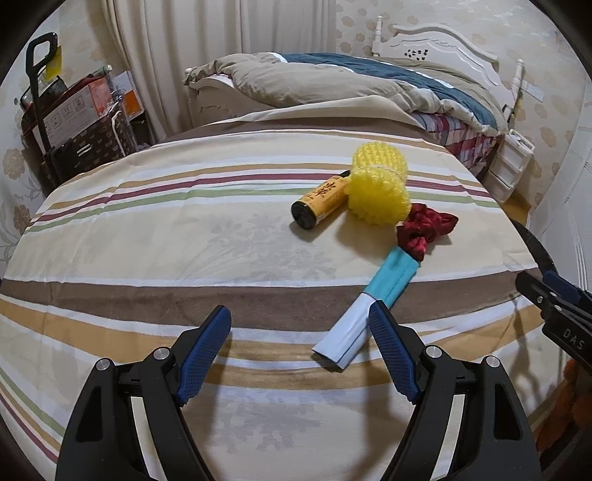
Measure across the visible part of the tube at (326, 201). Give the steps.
Real size: about 2.3 cm
Edge pixels: (316, 187), (333, 212)
Size in the image = sqrt((333 - 316)^2 + (212 - 187)^2) = 30 px
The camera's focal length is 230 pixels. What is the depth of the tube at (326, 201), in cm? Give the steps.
Distance = focal length * real size / size in the image = 230 * 2.3 / 30 = 17.6 cm
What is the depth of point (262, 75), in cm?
47.3
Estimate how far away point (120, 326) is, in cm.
11.7
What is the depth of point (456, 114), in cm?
51.3
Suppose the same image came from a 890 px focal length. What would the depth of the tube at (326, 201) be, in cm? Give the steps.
Distance = focal length * real size / size in the image = 890 * 2.3 / 30 = 68.2 cm
